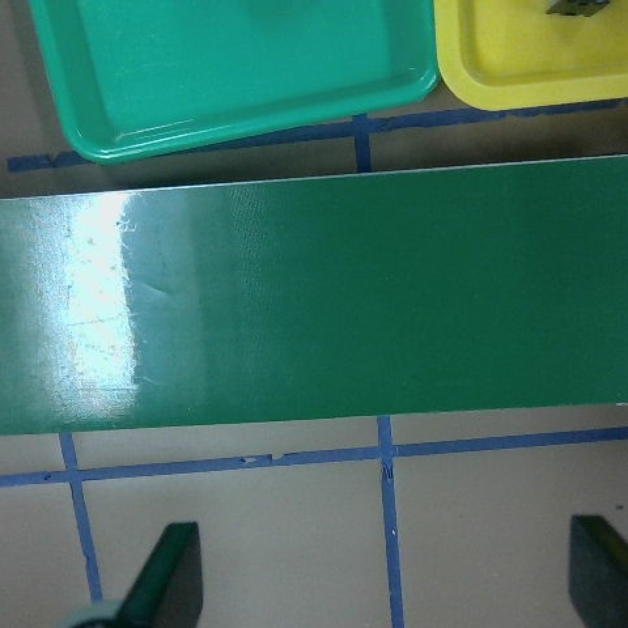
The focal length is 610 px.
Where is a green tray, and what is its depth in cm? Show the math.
Location: (157, 77)
Edge pixels: (50, 81), (435, 81)
Size in pixels = 435 − 50 = 385 px
Physical size ≈ 24.6 cm
Distance from the camera = focal length × physical size ÷ size in pixels = 610 × 24.6 ÷ 385 = 39.0 cm
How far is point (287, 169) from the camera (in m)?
0.422
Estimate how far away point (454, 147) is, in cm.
41.6
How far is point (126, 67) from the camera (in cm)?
41.0
